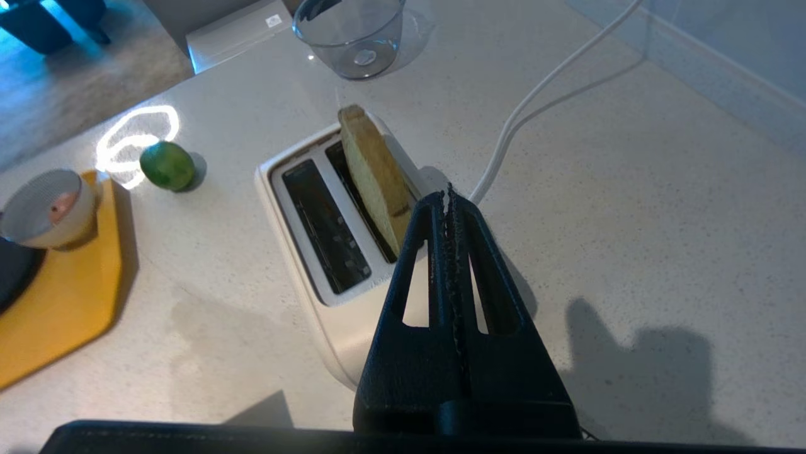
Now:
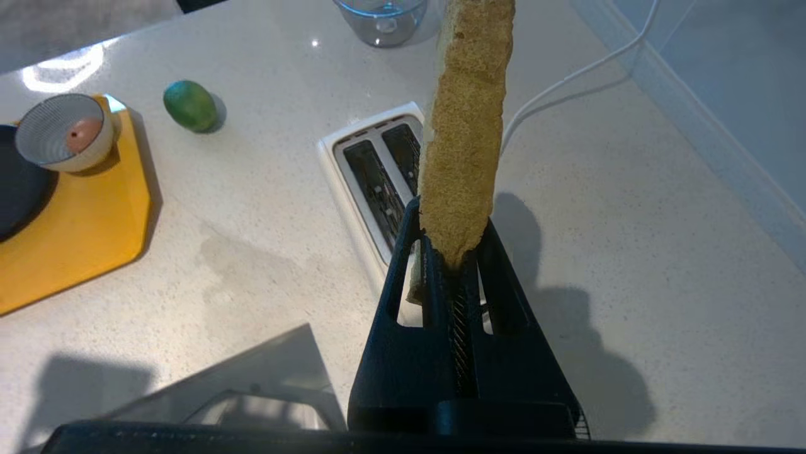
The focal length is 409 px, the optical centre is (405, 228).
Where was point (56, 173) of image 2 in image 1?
[44, 250]
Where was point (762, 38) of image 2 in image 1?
out of view
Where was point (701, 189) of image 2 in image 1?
[766, 170]
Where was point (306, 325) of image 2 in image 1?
[279, 393]
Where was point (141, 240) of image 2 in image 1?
[111, 311]
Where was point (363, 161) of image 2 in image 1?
[304, 184]
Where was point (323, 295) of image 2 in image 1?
[299, 354]
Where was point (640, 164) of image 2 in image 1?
[675, 152]
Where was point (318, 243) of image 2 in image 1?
[295, 293]
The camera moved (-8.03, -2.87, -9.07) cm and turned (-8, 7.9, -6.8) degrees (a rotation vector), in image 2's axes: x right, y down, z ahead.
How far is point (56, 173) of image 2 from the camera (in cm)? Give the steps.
Same point in image 1: (44, 250)
Lens distortion: small
Without the rotation = (44, 250) rotated by (8, -7.9, 6.8) degrees = (-72, 138)
Shift in x = -72 − 56 = -128 px
Pixels from centre = -72 − 405 = -477 px
Depth = (focal length × move right − pixels from centre × move ahead) / shift = (409 × (-8.03) − (-477) × (-9.07)) / (-128) = (-3284.27 − 4326.39) / (-128) = -7610.66 / (-128) = 59.5 cm
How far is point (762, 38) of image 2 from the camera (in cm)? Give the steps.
Same point in image 1: out of view, so can't triangulate
Estimated depth ≈ 47.5 cm
